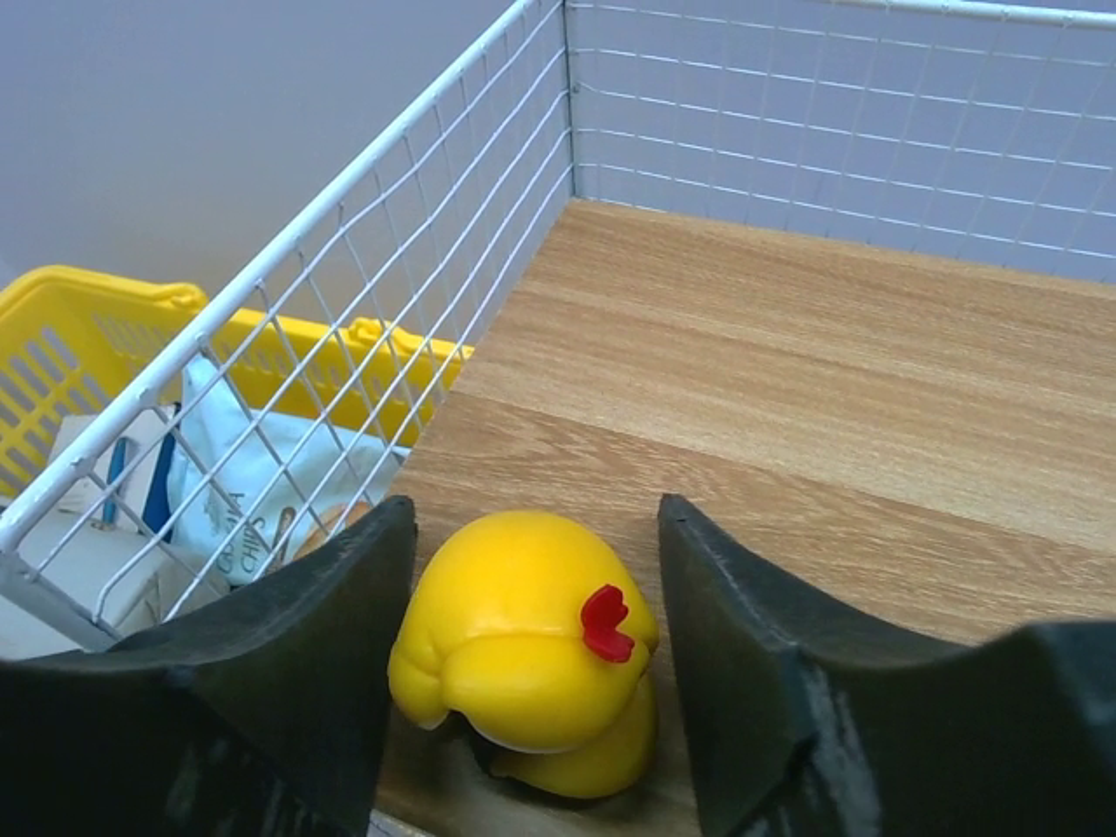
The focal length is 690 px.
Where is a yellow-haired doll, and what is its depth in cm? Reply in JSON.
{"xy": [515, 647], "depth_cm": 8.6}
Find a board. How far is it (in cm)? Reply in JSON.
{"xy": [839, 386], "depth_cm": 17.5}
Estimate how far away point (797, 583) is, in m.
0.095
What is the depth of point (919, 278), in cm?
20.0
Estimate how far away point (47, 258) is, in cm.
57.5
